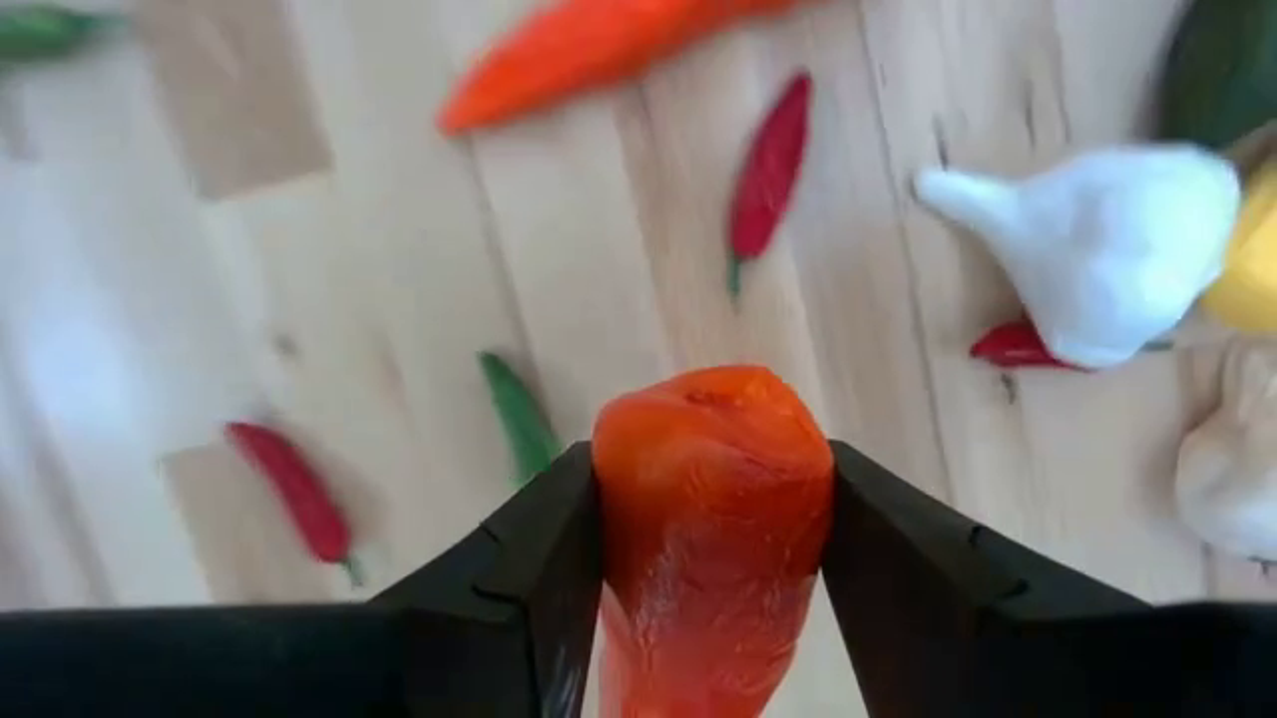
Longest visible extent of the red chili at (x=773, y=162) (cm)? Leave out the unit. 6.6
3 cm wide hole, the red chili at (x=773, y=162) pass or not Yes
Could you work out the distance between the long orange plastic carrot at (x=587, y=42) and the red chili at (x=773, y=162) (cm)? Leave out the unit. 6.1
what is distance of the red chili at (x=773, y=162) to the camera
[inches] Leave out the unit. 7.3
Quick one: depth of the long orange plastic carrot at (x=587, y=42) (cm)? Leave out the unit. 17.4
